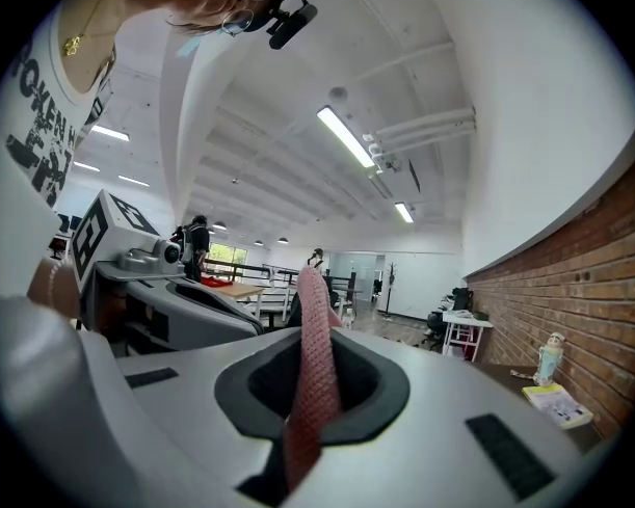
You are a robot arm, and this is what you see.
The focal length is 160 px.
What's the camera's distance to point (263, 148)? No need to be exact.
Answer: 278 cm
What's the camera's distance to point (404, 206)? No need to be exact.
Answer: 340 cm
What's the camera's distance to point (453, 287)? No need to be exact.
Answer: 375 cm
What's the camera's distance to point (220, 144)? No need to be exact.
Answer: 255 cm
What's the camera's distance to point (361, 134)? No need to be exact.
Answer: 204 cm
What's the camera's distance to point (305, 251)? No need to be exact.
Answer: 592 cm
